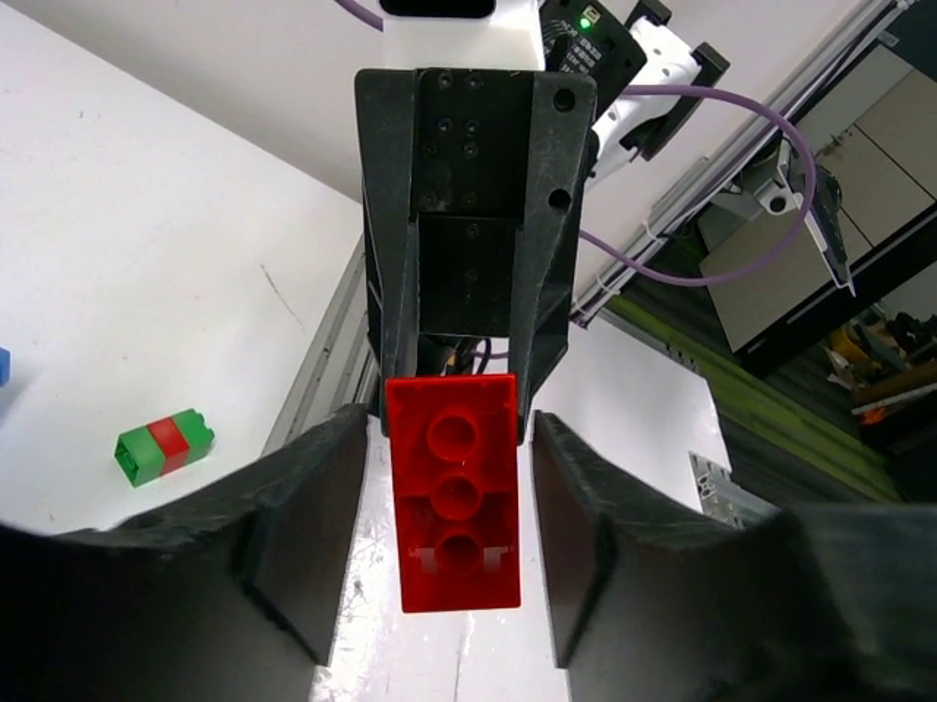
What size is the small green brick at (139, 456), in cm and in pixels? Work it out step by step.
Physical size ~ 3.9 cm
Opposite edges: (126, 433), (152, 479)
Size in pixels = sqrt((152 - 126)**2 + (479 - 433)**2) = 53 px
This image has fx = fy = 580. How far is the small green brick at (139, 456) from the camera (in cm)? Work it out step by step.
Distance = focal length * physical size / size in pixels = 580 * 3.9 / 53 = 42.7 cm
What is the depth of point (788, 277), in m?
3.49
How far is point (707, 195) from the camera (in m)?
0.76
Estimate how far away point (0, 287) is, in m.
0.47
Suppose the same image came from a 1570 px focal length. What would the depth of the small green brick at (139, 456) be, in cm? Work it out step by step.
Distance = focal length * physical size / size in pixels = 1570 * 3.9 / 53 = 115.5 cm
